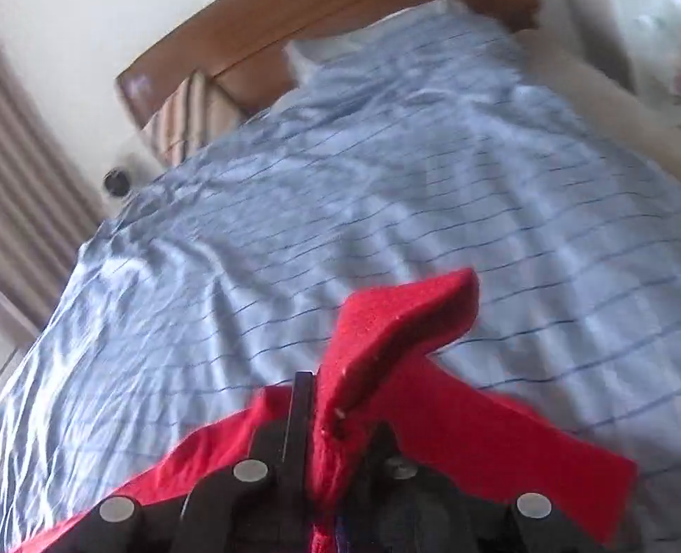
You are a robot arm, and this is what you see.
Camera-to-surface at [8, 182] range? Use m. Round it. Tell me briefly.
Looks like 1.8 meters.
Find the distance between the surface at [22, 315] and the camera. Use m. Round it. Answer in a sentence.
Its depth is about 1.7 meters.
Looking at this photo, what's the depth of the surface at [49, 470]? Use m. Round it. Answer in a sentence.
That's 0.5 meters.
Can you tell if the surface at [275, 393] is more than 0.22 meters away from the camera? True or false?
true
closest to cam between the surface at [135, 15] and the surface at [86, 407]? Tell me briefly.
Looks like the surface at [86, 407].
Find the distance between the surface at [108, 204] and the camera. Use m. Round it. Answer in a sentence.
It's about 2.0 meters away.
